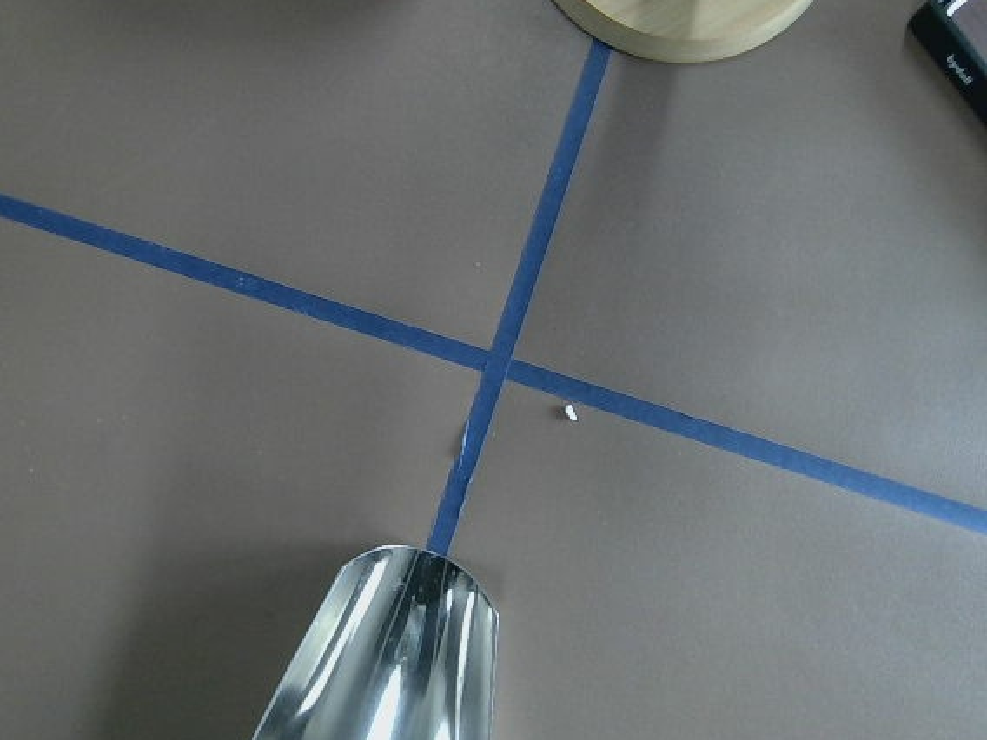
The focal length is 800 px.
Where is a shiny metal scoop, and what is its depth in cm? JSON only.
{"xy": [379, 716], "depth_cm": 32.7}
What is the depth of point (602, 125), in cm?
36.9
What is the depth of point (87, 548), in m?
0.356
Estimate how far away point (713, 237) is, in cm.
36.6
